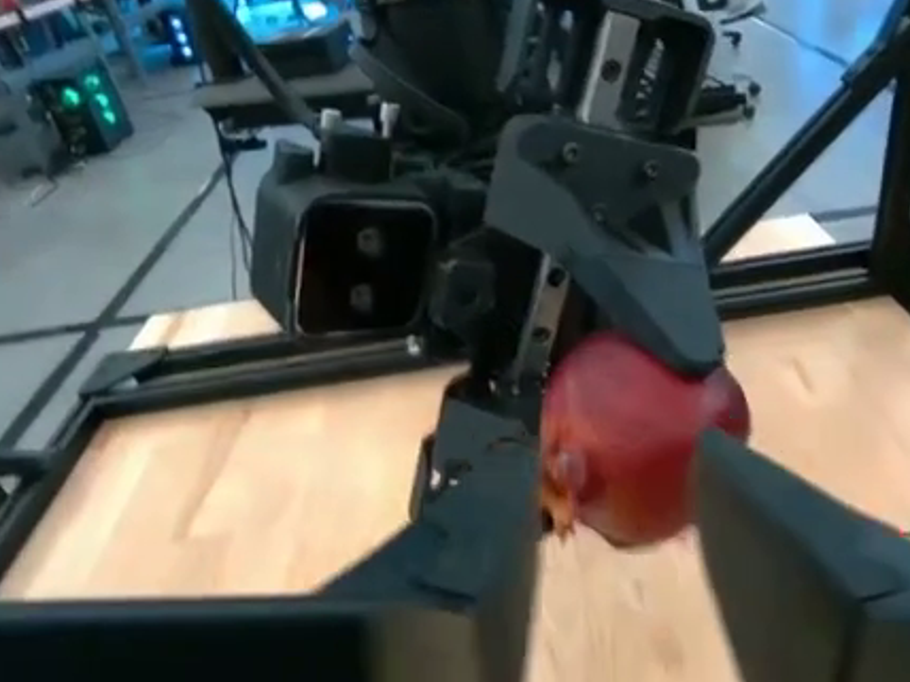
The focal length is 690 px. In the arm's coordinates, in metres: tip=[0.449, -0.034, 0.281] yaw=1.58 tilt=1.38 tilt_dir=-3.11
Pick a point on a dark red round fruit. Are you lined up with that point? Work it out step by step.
Dark red round fruit: pixel (630, 413)
Going straight down, the gripper lands: below the picture
Error right in the picture ≈ 0.004 m
Error up in the picture ≈ 0.025 m
Picture right, in the arm's axes = (cos(yaw), sin(yaw)) = (cos(1.58), sin(1.58)) = (-0.009, 1.000)
Picture up, in the arm's axes = (-sin(yaw), cos(yaw)) = (-1.000, -0.009)
Move = error right × picture right + error up × picture up = 0.004 × (-0.009, 1.000) + 0.025 × (-1.000, -0.009) = (-0.025, 0.004) m
Target = tip + move = (0.449, -0.034) + (-0.025, 0.004) = (0.424, -0.030) m
Length of the move = √((-0.025)² + 0.004²) = 0.025 m
Lined up (within 0.02 m)? 0.025 ≥ 0.02, so no
